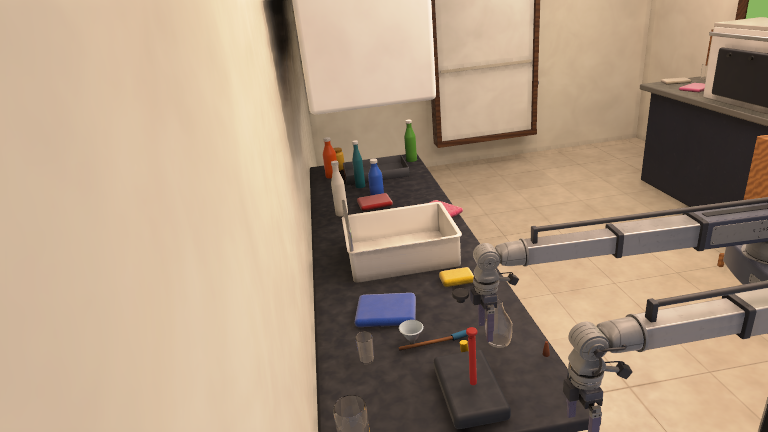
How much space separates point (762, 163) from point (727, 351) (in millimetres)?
1176

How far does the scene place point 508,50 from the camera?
5.344 meters

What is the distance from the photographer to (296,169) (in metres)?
2.173

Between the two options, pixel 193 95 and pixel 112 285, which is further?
pixel 193 95

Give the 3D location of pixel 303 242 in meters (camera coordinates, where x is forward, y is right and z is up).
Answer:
(1.950, -0.309, -0.102)

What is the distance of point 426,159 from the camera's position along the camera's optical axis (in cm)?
595.6

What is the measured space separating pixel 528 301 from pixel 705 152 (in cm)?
209.1

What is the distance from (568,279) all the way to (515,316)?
1958mm

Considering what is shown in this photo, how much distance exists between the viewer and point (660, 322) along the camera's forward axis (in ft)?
3.326

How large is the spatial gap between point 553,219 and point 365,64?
3121 millimetres

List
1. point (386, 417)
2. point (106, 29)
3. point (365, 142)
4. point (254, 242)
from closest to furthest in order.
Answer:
point (106, 29), point (254, 242), point (386, 417), point (365, 142)

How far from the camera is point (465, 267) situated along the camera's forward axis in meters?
2.070

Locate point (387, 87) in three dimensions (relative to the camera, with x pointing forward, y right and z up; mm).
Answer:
(1827, 13, 463)

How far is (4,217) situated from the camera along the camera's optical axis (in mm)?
220

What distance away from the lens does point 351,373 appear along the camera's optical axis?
63.61 inches

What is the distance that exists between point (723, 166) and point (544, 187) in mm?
1550

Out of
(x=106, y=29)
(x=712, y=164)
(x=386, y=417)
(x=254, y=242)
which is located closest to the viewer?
(x=106, y=29)

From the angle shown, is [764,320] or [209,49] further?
[764,320]

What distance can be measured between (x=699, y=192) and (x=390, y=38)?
3.622m

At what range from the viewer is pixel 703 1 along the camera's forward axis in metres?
4.862

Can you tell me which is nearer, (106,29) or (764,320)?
(106,29)

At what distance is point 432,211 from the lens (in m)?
2.409

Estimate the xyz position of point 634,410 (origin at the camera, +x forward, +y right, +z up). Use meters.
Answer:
(2.484, 1.226, -0.952)
